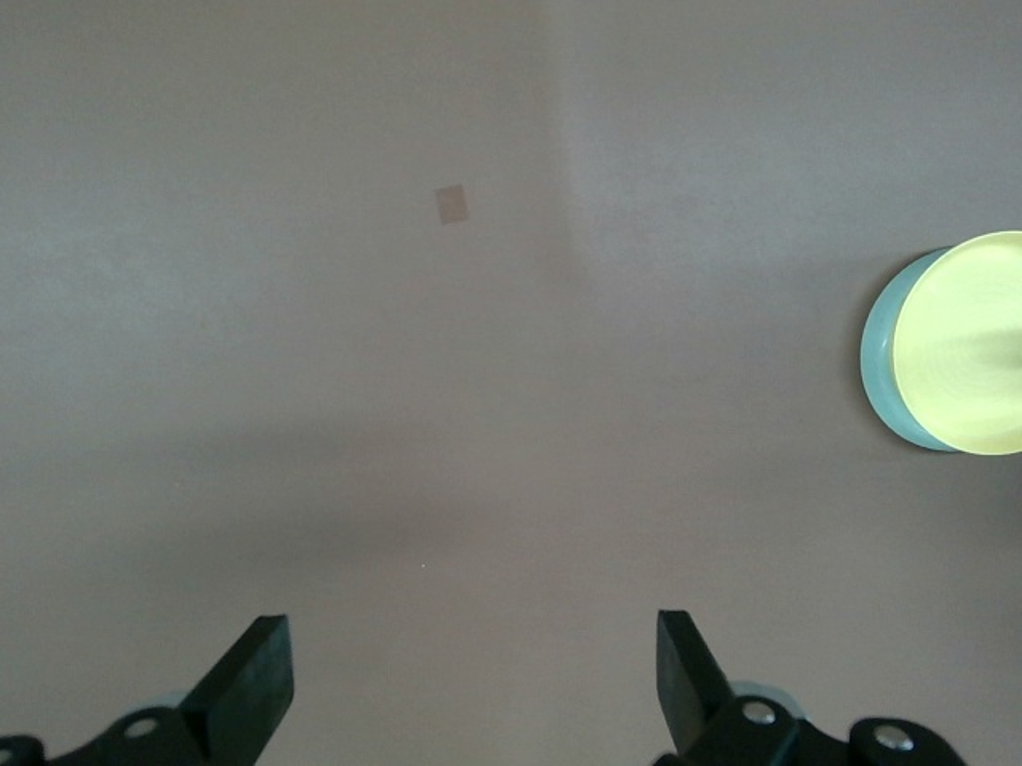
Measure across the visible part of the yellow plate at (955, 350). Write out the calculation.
Real span ~ 17.0 cm
Edge pixels: (956, 248), (956, 447)
Span in pixels = 447 - 248 = 199 px
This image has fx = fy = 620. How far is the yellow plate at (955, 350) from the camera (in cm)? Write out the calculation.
Distance = focal length * real span / span in pixels = 620 * 17.0 / 199 = 53.0 cm
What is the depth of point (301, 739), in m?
0.576
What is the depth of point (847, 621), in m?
0.572
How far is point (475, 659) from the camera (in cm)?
56.9
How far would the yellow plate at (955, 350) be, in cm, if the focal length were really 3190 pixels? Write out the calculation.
Distance = focal length * real span / span in pixels = 3190 * 17.0 / 199 = 272.5 cm
